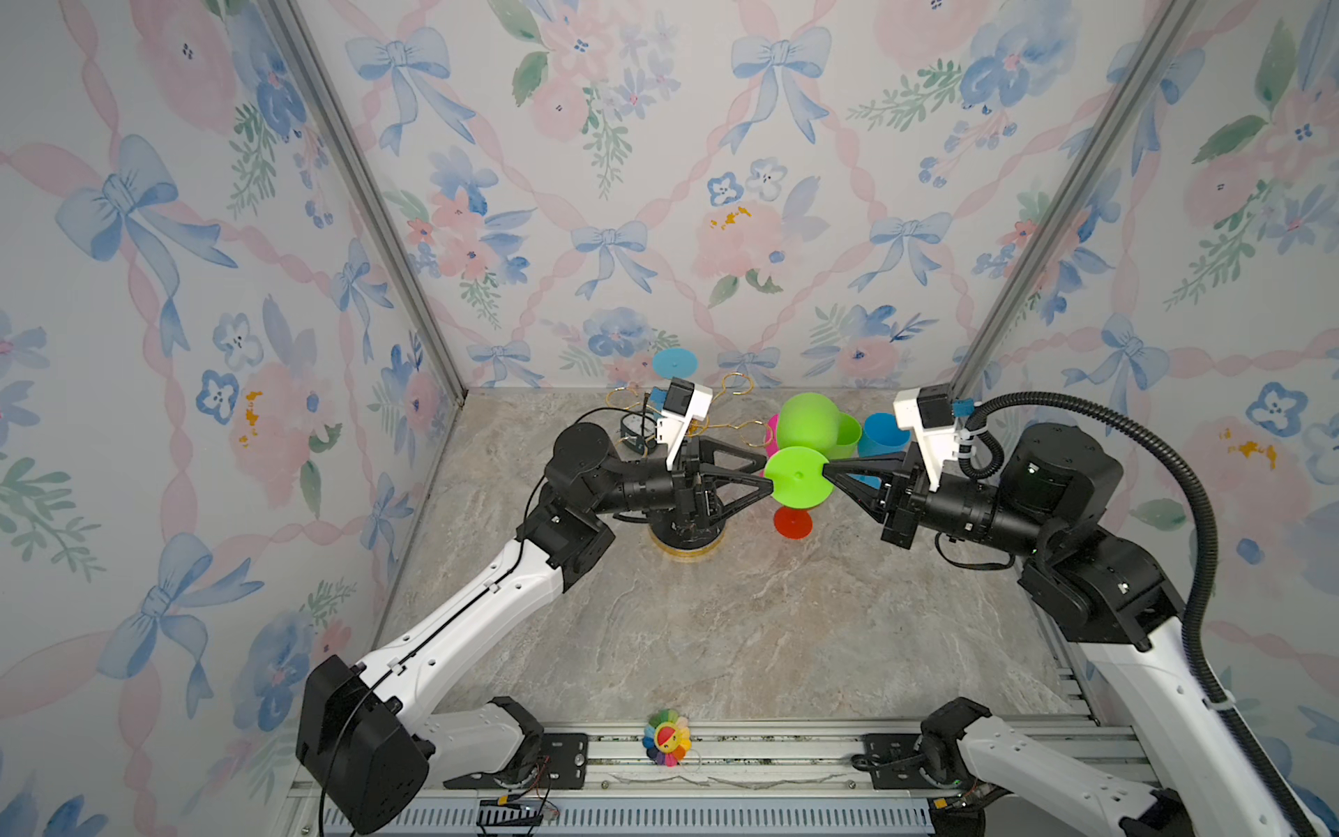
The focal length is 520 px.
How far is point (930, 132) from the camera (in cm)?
83.9
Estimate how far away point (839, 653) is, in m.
0.860
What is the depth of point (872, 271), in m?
1.036
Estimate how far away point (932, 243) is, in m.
0.982
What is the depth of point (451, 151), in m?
0.860
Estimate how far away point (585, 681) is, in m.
0.831
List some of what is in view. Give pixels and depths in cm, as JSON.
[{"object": "rainbow flower toy", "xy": [667, 739], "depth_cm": 76.6}]
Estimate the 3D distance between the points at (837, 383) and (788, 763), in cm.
81.6
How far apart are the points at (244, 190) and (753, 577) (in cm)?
92.4
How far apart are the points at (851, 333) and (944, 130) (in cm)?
41.1
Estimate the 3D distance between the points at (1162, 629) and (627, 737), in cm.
66.6
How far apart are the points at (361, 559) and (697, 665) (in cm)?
62.0
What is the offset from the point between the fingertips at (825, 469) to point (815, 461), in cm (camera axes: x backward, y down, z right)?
0.3, -0.9, -1.1
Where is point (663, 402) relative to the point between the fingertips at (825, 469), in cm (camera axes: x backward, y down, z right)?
1.3, -7.1, -17.1
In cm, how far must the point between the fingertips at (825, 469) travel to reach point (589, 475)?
24.7
